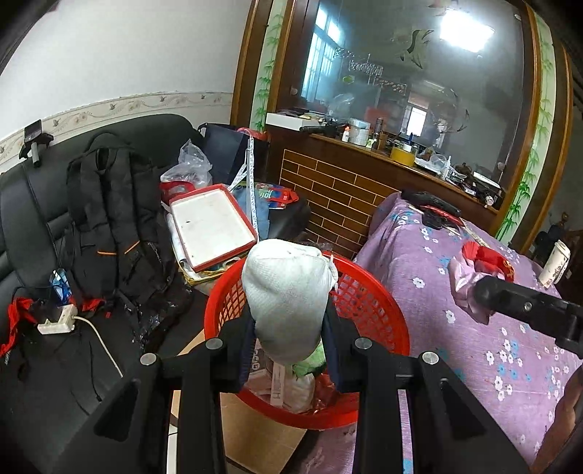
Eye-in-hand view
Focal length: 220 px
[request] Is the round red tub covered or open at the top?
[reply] Open at the top
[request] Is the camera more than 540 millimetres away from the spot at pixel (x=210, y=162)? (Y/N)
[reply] Y
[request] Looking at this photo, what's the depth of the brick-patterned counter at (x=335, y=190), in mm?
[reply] 996 millimetres
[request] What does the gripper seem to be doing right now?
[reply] It seems to be moving a crumpled white item into or out of a red tub.
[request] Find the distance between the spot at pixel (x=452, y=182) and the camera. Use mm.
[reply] 760 millimetres
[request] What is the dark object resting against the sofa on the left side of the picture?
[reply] It is a black backpack.
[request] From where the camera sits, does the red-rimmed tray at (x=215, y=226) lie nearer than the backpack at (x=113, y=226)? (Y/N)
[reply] N
